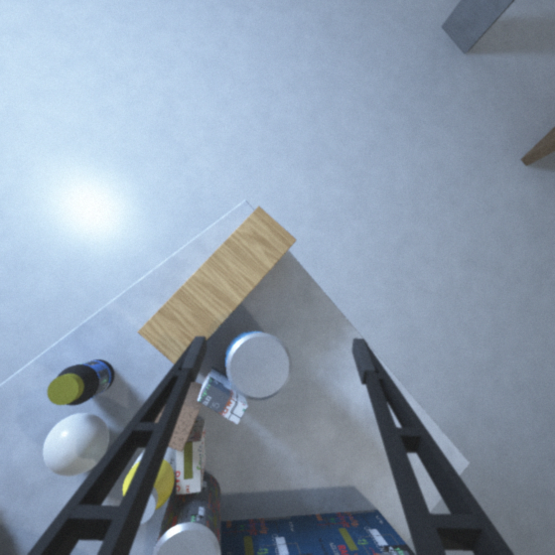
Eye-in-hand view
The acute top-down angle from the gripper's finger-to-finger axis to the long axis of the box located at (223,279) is 50°.
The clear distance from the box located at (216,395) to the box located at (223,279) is 0.030 m.
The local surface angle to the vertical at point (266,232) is 90°.
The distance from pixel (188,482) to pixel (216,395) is 0.117 m.
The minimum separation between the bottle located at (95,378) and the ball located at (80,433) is 0.017 m.
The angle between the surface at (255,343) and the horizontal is 1°.
